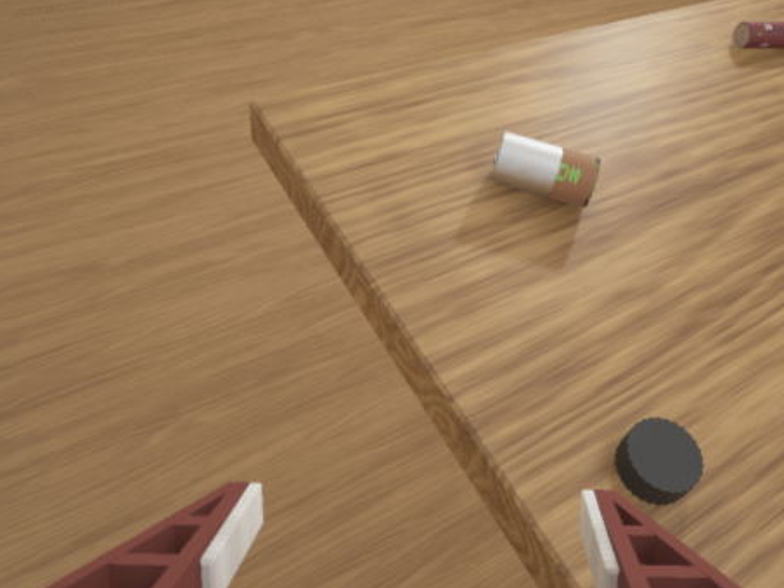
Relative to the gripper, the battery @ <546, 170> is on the right.
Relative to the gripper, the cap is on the right.
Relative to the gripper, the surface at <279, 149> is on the left.
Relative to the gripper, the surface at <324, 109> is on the left.
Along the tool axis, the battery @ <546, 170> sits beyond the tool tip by 206 mm.
